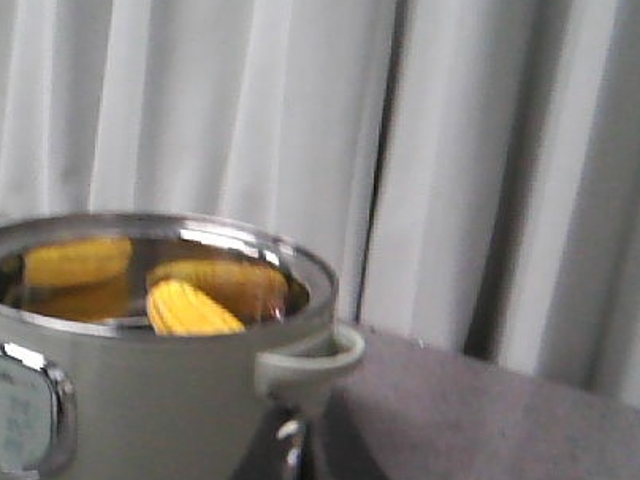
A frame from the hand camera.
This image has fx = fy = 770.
the surface at <525, 336> camera distance (cm):
73.3
the surface at <447, 203> camera distance (cm):
73.4
the surface at <41, 320> camera distance (cm):
39.1
the surface at <262, 352> camera distance (cm):
41.0
the surface at <228, 438> camera distance (cm):
41.5
the surface at <312, 129> camera distance (cm):
77.0
